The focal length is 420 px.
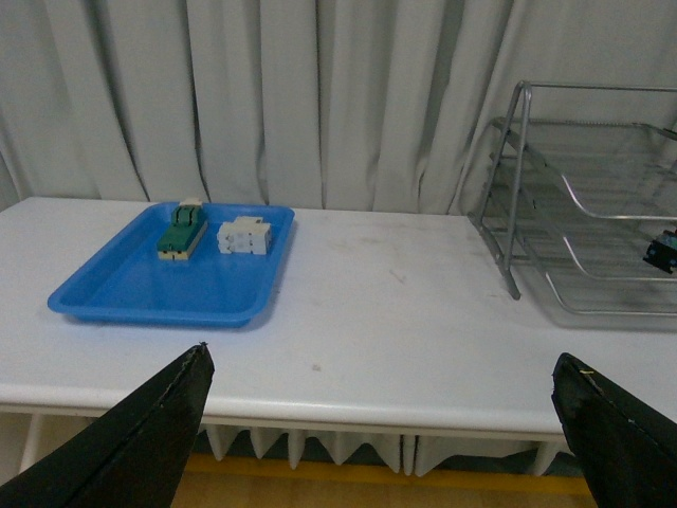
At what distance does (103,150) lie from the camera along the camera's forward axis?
709mm

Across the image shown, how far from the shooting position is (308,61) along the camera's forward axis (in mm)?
622

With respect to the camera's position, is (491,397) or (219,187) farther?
(219,187)

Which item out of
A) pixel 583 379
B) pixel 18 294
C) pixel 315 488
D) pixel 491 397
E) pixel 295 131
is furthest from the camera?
pixel 315 488

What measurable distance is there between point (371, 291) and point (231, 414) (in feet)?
0.82

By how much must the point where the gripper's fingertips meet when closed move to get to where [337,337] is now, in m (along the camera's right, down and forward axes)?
(-0.009, 0.069, 0.395)

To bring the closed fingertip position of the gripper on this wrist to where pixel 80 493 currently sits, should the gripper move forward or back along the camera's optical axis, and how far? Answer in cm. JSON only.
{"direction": "back", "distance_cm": 4.2}

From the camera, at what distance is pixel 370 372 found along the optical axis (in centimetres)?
45.0

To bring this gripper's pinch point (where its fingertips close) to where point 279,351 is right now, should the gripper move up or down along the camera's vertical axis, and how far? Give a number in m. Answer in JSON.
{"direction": "down", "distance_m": 0.081}

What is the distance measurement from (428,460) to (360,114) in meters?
0.68

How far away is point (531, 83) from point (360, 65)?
252mm

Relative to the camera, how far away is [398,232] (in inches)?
28.98

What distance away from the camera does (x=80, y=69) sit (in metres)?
0.64

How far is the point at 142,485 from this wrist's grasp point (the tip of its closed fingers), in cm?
5.5

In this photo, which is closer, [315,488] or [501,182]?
[501,182]

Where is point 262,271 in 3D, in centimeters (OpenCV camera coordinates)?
(-10.9, 1.6, 61.5)

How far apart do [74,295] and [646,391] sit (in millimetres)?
659

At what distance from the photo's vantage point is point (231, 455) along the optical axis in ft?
3.67

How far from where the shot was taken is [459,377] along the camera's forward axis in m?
0.45

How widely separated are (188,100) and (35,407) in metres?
0.48

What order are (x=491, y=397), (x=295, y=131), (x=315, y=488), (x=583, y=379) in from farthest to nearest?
1. (x=315, y=488)
2. (x=295, y=131)
3. (x=491, y=397)
4. (x=583, y=379)

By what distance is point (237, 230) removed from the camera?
25.98 inches

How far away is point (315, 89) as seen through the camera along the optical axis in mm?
650

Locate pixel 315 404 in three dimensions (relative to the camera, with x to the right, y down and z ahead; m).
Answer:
(-0.022, 0.140, 0.410)

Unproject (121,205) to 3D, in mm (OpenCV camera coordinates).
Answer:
(-417, -104, 807)

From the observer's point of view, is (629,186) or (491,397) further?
(629,186)

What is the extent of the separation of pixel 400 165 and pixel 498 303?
0.946 ft
